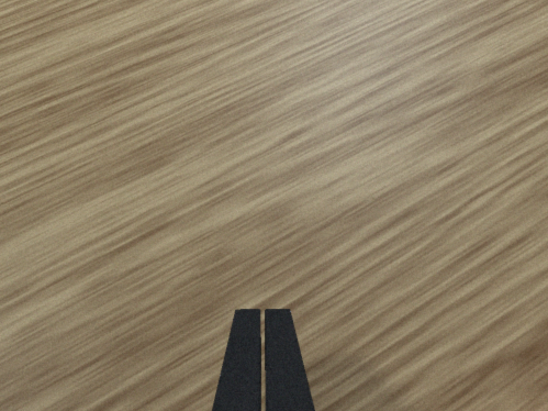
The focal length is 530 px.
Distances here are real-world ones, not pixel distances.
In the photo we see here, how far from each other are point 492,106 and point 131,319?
137 mm

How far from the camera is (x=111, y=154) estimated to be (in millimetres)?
177

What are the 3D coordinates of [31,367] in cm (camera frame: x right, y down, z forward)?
(-6.4, 4.3, 13.7)

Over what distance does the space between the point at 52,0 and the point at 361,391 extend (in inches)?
7.87

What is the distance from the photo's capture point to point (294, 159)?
172mm

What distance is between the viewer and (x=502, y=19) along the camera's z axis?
0.677 feet

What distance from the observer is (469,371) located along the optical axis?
0.133m

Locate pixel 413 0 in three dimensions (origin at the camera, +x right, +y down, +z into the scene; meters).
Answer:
(0.056, -0.082, 0.215)

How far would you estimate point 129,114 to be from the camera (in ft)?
0.612

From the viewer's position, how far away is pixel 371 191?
16.4 cm

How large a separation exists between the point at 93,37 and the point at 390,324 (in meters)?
0.158

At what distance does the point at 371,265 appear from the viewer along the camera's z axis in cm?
15.0

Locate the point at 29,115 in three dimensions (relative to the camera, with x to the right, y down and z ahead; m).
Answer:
(-0.087, -0.032, 0.188)

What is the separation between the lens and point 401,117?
0.181 m

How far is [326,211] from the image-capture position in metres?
0.161
